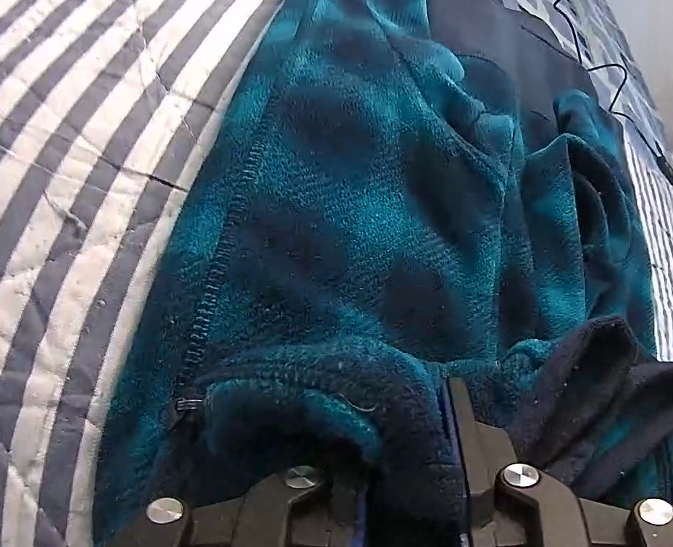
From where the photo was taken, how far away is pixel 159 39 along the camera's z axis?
0.566 feet

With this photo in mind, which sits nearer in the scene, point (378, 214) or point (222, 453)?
point (222, 453)

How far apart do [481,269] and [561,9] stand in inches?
25.37

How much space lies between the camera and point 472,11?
285 millimetres

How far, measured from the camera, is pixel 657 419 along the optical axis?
126 mm

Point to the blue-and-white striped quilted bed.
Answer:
[5,124]

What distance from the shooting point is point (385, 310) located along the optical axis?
5.75 inches

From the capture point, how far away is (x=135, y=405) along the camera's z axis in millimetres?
114

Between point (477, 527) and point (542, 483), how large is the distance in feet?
0.052

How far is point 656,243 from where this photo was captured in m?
0.385

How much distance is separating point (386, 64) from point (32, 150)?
15.1 centimetres

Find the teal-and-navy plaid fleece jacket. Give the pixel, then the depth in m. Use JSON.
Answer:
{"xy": [390, 197], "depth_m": 0.163}

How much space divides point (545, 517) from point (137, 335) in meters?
0.115

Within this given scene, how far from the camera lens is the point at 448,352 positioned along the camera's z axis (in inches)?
5.88

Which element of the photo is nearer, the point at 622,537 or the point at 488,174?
the point at 622,537

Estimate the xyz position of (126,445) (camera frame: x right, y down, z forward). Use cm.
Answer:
(-6.1, 4.7, 10.9)

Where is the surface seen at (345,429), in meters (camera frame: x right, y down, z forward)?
(0.001, 0.031, 0.086)

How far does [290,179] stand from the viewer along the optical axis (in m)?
0.148
